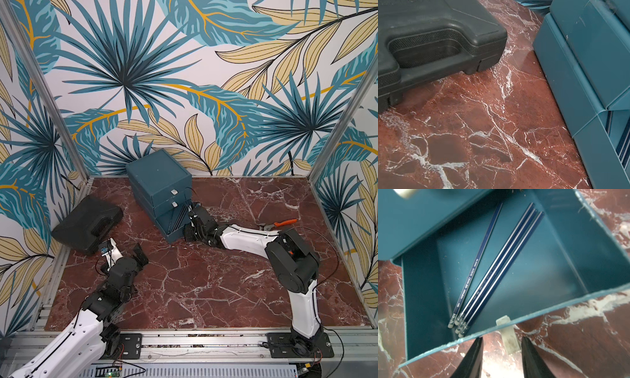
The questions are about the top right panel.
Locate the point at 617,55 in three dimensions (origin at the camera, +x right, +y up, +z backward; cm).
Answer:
(13.2, 4.2, -21.8)

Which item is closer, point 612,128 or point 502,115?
point 502,115

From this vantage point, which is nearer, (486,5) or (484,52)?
(484,52)

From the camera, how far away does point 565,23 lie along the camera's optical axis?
30.3cm

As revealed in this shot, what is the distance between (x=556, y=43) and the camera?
322mm

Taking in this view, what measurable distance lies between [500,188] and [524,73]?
7.75 inches

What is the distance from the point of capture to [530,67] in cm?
37.1

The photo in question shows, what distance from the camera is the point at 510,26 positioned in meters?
0.434

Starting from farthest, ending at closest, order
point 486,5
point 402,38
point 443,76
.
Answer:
point 486,5, point 443,76, point 402,38

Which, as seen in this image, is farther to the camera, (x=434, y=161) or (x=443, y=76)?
(x=443, y=76)

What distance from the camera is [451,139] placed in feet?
0.783

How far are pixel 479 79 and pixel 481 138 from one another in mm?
97

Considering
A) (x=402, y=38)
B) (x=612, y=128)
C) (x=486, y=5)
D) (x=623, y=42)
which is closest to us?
(x=623, y=42)

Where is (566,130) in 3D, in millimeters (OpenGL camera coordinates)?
(102, -55, -304)

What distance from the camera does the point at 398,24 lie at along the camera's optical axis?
0.761 ft

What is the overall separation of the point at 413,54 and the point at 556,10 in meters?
0.230

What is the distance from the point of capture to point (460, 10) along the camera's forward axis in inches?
11.27

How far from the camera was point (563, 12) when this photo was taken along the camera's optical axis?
0.309m

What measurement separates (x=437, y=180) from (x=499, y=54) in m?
0.189

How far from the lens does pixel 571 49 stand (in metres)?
0.299

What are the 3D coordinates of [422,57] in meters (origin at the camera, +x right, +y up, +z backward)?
(-0.107, 0.045, -0.267)

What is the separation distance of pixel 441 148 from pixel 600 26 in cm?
24.0

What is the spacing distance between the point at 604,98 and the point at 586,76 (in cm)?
4.5
